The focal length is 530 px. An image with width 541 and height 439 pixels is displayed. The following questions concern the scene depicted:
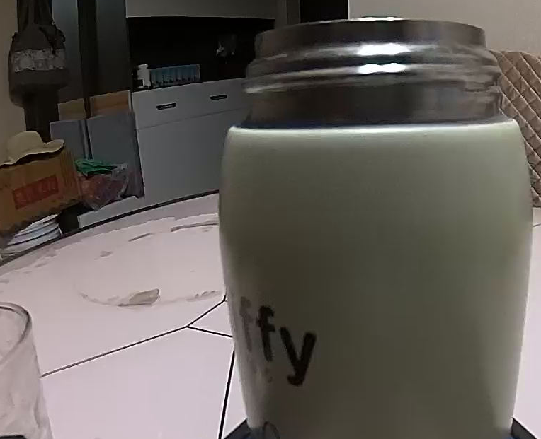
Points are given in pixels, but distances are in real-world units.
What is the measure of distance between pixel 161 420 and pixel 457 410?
206 mm

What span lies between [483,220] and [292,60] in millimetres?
37

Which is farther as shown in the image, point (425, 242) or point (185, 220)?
point (185, 220)

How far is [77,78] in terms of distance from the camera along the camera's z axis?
2.43m

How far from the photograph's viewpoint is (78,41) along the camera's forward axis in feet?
7.87

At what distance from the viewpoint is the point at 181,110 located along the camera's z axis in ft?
8.36

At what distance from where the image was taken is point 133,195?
2.39 m

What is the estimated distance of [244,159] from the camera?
0.08 m

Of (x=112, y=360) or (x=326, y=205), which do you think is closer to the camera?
(x=326, y=205)

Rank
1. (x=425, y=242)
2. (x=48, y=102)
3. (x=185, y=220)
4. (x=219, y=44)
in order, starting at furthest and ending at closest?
(x=219, y=44) → (x=48, y=102) → (x=185, y=220) → (x=425, y=242)

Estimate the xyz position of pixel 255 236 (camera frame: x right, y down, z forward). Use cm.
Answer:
(-0.2, 0.3, 8.3)

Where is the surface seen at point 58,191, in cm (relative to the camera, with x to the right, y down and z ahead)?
(-89.7, -14.0, 211.0)

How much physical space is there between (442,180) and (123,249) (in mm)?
505

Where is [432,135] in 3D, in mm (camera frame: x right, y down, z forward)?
(22, -12, 71)

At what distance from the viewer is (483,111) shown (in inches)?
3.09

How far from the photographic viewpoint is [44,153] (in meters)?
2.05

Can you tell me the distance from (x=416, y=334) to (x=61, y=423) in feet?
0.81

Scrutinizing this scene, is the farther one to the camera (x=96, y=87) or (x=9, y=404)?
(x=96, y=87)

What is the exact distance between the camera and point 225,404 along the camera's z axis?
0.26m

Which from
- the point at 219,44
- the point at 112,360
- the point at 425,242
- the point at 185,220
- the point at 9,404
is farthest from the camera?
the point at 219,44

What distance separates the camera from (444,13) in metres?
1.27

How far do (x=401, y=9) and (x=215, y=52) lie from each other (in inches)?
71.77

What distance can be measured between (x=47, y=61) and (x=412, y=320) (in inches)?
97.14
